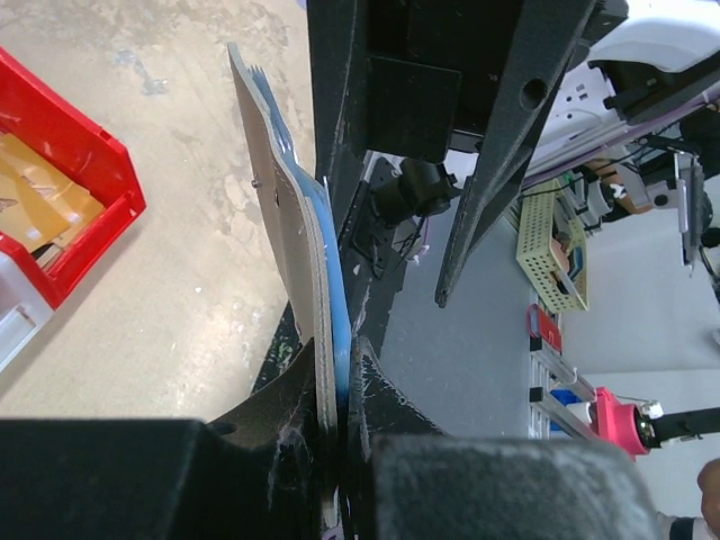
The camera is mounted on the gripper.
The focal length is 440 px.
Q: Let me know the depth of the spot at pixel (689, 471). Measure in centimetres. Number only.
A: 194.5
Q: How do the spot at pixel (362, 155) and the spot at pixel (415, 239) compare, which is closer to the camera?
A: spot at pixel (362, 155)
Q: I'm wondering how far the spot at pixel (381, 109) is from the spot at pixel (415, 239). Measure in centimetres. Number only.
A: 52.9
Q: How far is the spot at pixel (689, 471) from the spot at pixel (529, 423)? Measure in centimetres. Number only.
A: 172.2
